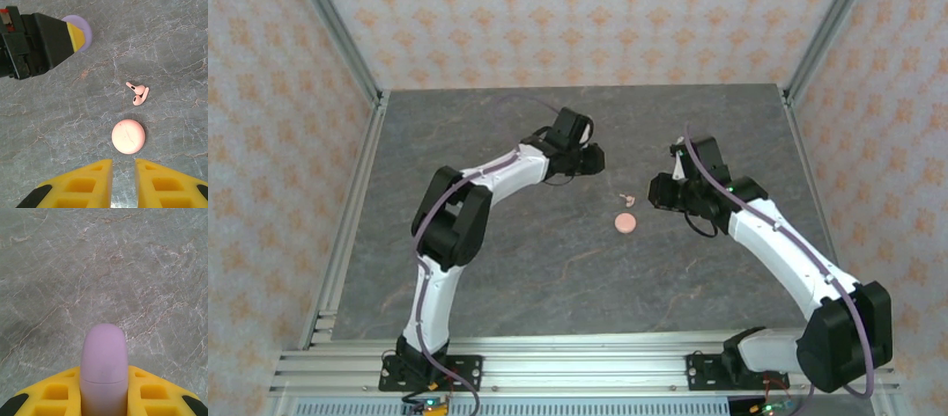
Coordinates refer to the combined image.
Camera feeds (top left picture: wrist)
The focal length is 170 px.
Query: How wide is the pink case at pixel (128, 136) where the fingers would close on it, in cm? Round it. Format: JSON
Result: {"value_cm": 5}
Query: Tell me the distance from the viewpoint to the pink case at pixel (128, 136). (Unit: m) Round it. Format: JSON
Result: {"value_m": 0.24}
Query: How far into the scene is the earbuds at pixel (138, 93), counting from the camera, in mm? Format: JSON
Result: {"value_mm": 251}
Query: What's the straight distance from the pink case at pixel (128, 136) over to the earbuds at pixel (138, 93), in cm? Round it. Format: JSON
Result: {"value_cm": 6}
